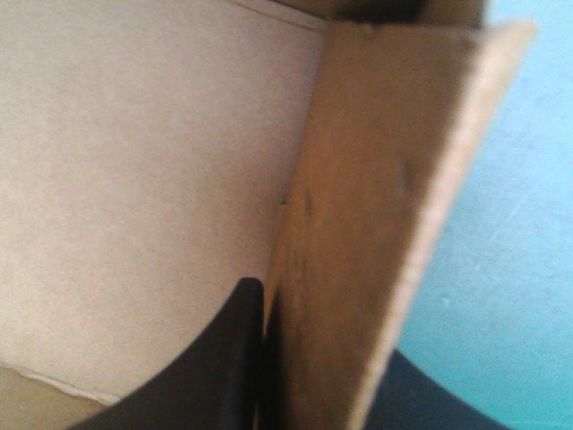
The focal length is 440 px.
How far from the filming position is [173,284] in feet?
0.544

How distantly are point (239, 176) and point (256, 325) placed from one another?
0.063 m

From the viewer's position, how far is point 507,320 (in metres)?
0.159

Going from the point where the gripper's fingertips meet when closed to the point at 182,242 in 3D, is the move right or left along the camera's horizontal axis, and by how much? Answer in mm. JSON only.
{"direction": "left", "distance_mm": 39}

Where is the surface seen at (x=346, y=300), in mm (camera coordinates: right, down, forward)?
(9, 15, 63)

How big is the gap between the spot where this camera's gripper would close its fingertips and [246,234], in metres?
0.041

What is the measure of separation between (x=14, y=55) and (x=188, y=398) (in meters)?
0.133

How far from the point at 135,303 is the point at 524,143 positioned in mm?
148

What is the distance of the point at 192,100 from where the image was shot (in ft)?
0.473

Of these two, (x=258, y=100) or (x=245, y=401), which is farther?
(x=258, y=100)

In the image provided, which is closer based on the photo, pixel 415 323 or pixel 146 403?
pixel 146 403

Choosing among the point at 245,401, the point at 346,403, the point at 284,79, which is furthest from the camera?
the point at 284,79

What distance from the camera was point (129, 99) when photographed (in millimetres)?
146

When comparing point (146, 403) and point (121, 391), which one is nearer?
point (146, 403)

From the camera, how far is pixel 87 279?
6.68 inches

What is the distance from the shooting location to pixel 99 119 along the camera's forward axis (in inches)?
5.90

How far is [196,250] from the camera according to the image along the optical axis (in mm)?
160

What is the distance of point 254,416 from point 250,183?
0.238 ft

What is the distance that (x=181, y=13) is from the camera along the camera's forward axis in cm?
13.6

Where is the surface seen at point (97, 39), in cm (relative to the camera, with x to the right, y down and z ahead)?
(-6.0, -4.9, 14.2)

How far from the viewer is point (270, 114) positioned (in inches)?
5.61

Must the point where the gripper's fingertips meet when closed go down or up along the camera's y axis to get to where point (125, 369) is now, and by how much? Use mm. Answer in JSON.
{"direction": "down", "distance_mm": 39}

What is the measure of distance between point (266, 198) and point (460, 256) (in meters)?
0.071

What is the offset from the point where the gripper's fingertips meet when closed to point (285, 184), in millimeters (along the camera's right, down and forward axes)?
(-2, -36, 26)

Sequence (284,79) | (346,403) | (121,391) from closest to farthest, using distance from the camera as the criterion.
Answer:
(346,403), (284,79), (121,391)

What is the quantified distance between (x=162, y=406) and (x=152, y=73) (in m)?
0.108

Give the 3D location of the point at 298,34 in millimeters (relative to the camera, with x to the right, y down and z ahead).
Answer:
(4, -49, 135)
